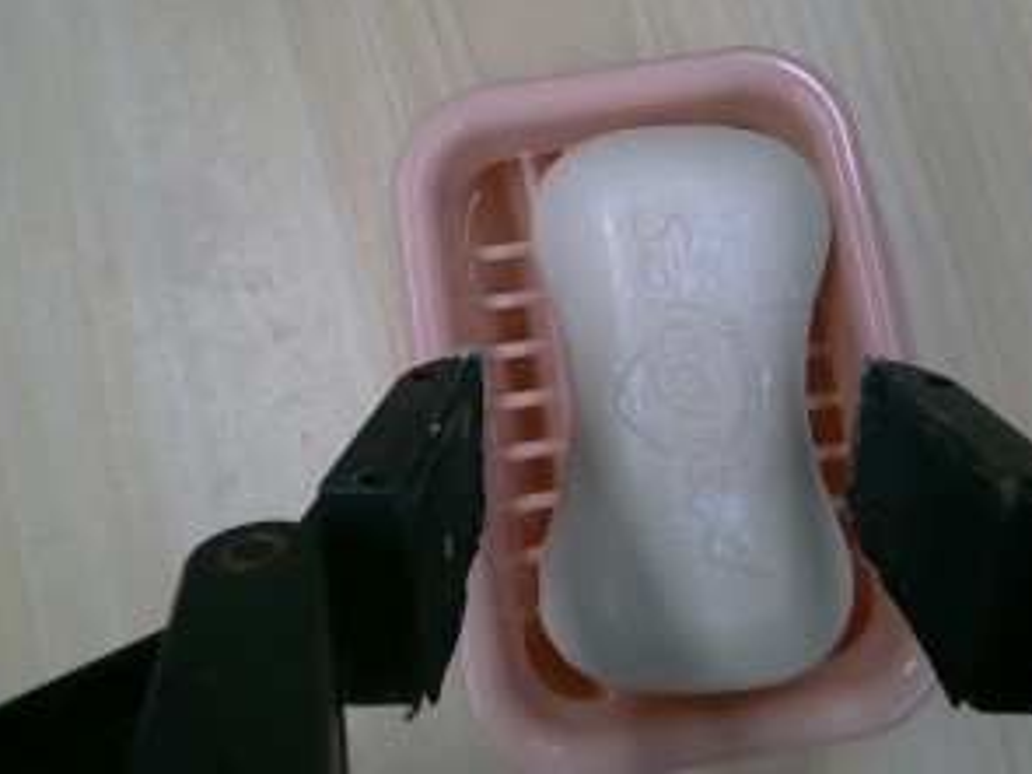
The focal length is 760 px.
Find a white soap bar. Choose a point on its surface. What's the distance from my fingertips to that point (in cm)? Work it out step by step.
Where the fingertips would meet: pixel (653, 411), depth: about 11.2 cm
White soap bar: pixel (694, 576), depth: about 11.3 cm
Ahead = object depth - fingertip depth = 11.3 - 11.2 = 0.1 cm
Right of the fingertips: about 0.6 cm
Down from the fingertips: about 2.5 cm
Distance = sqrt(ahead^2 + right^2 + down^2) = sqrt(0.1^2 + 0.6^2 + 2.5^2) = 2.6 cm
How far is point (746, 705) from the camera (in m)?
0.127
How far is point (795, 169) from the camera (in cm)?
12.4
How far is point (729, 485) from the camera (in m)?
0.114
